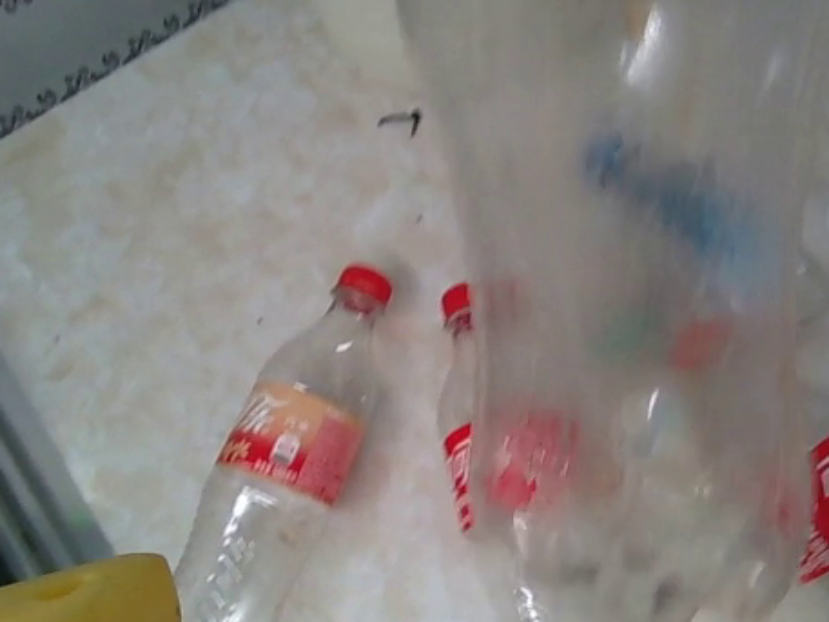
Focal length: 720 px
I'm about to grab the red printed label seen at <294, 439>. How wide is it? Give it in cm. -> Looks like 5.7cm.
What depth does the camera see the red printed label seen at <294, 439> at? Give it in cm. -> Somewhere near 33.5cm.
